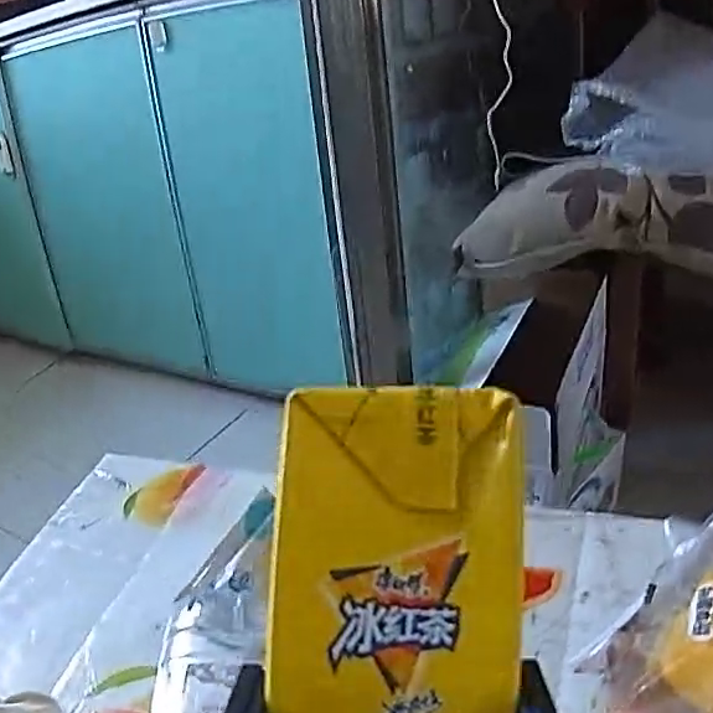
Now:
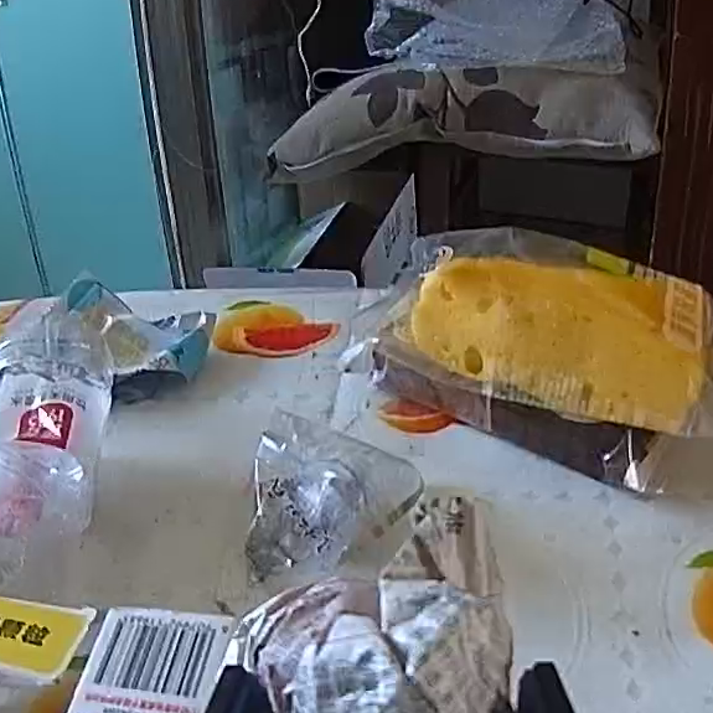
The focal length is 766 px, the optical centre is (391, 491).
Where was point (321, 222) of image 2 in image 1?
[507, 322]
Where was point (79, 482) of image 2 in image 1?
out of view
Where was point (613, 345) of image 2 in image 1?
out of view
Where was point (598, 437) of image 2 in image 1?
out of view
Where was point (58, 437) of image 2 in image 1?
out of view
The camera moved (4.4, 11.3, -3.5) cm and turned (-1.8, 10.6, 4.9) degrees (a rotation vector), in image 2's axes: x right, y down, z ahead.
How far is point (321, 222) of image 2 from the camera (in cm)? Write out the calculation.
Match in image 1: (507, 322)
Lens distortion: too large to triangulate
Depth by eye ≈ 98.0 cm
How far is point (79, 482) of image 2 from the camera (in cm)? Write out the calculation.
Match in image 1: out of view, so can't triangulate
Depth by eye ≈ 27.6 cm
